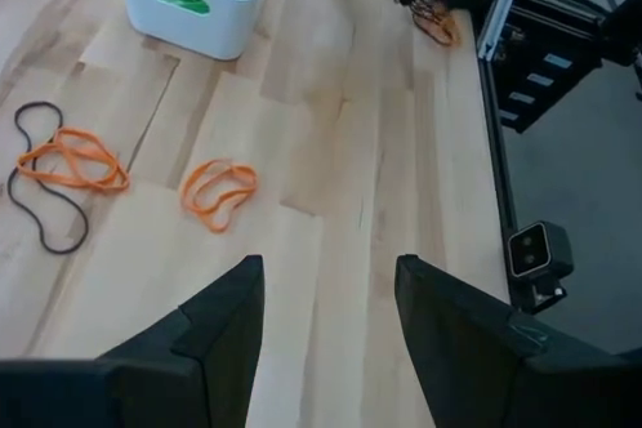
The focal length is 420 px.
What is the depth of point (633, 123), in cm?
215.9
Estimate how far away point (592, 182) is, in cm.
182.0
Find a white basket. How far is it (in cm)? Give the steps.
Location: (214, 32)
Endpoints: (128, 11), (257, 11)
Apparent size = 257 - 128 = 129 px
Real size ≈ 13.2 cm
Distance = focal length × real size / apparent size = 420 × 13.2 / 129 = 43.0 cm
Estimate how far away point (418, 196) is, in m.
0.423
